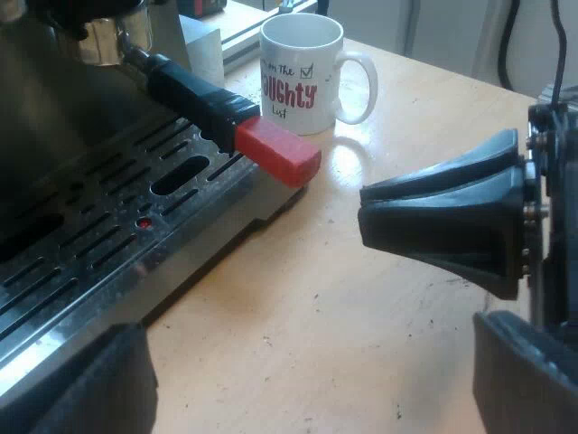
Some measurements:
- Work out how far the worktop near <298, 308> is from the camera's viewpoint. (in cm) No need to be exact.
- Its depth is about 40 cm.
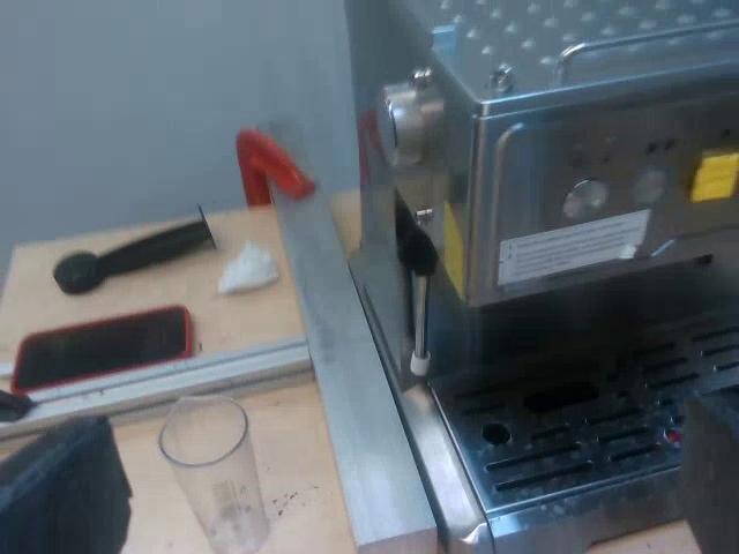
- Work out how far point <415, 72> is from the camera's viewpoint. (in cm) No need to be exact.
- Its depth is about 33 cm.
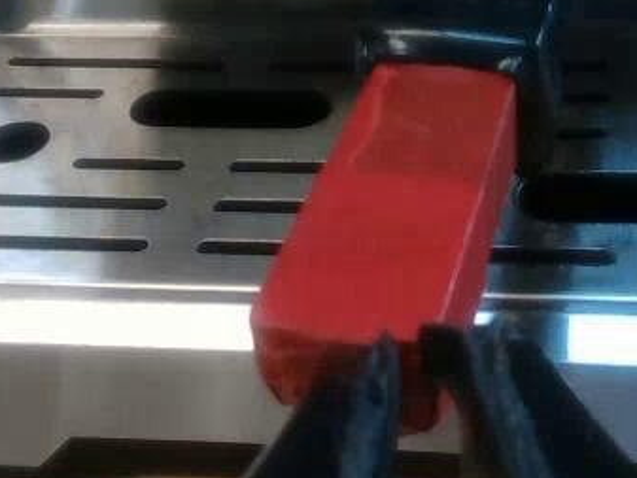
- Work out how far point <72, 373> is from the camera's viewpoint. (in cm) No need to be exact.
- Its depth is about 27 cm.
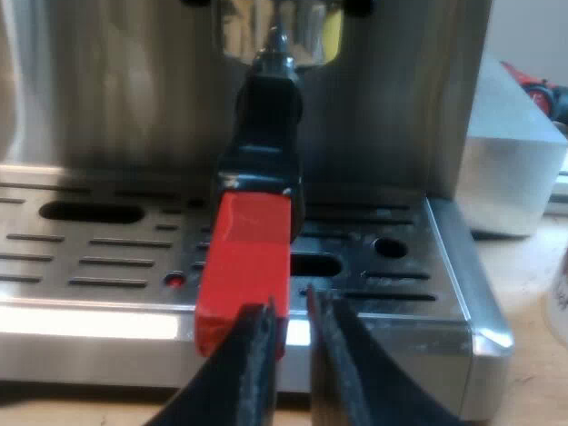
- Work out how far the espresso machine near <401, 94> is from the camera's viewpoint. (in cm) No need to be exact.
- Its depth is about 32 cm.
